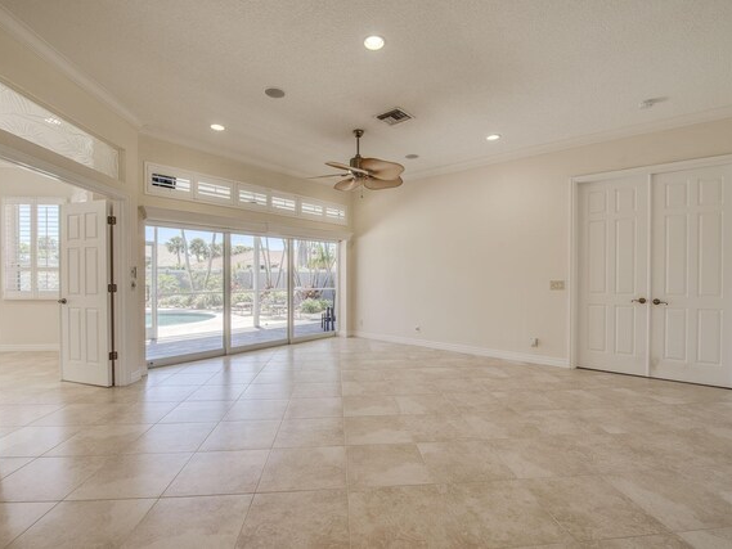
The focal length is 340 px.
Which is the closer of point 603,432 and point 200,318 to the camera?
point 603,432

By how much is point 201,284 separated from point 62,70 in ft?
10.1

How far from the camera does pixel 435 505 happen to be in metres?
2.00

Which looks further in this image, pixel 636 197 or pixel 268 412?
pixel 636 197

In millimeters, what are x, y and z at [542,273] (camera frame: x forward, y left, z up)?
(5082, -2599, 20)

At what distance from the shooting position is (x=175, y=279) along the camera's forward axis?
5.17 meters

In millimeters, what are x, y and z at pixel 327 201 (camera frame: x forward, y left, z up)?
(6874, 774, 1470)

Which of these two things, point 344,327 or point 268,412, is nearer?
point 268,412

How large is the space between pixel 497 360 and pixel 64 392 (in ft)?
18.5

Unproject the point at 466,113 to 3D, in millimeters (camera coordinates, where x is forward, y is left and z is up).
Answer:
(4022, -1173, 1881)

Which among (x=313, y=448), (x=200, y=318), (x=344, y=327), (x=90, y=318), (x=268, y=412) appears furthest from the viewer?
(x=344, y=327)

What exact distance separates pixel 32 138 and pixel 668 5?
16.4 ft

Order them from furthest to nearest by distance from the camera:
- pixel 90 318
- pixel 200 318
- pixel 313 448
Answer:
1. pixel 200 318
2. pixel 90 318
3. pixel 313 448

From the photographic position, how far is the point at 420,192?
6338 mm

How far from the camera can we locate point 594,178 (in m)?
4.69

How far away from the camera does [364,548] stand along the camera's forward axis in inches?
66.3

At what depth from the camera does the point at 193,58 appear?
299 cm

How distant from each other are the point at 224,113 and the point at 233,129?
1.44 feet

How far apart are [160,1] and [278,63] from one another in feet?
3.07

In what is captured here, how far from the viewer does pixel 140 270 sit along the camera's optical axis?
4440mm

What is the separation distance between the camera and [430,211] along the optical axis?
6.21 metres

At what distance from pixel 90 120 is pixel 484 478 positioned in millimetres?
4809

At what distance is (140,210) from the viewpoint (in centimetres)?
442
